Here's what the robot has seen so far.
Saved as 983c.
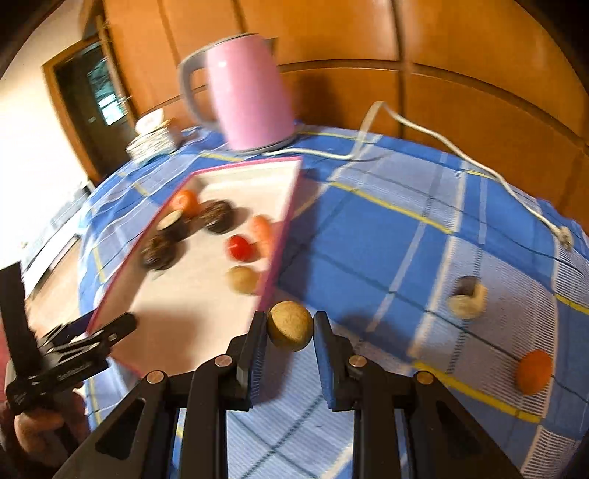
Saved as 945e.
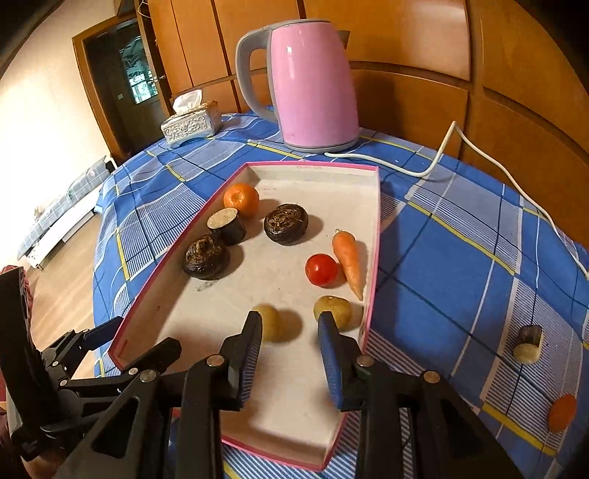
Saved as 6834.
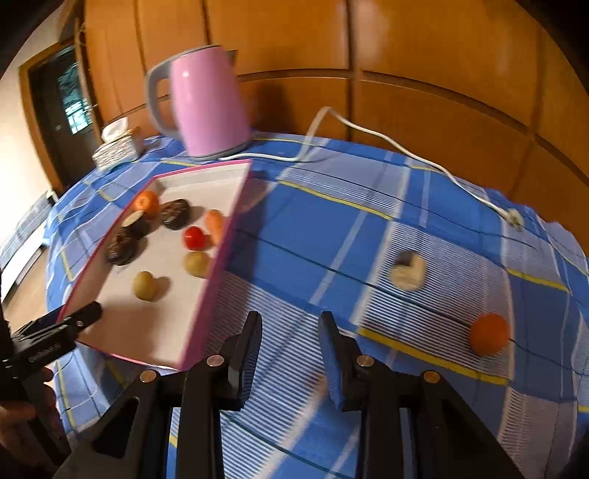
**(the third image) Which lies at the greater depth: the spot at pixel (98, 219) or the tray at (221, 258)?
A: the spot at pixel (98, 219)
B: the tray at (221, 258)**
A: the spot at pixel (98, 219)

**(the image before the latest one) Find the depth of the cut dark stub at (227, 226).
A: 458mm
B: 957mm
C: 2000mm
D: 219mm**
D: 219mm

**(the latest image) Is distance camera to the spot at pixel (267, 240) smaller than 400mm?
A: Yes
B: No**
A: Yes

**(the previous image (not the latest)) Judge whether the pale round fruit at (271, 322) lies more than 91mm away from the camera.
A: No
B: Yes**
B: Yes

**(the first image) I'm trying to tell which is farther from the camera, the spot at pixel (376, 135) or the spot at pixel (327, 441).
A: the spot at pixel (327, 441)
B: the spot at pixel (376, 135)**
B: the spot at pixel (376, 135)

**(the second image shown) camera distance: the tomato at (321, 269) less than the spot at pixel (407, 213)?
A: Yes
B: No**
A: Yes

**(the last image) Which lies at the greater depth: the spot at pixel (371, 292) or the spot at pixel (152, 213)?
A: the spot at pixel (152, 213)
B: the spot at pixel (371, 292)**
A: the spot at pixel (152, 213)

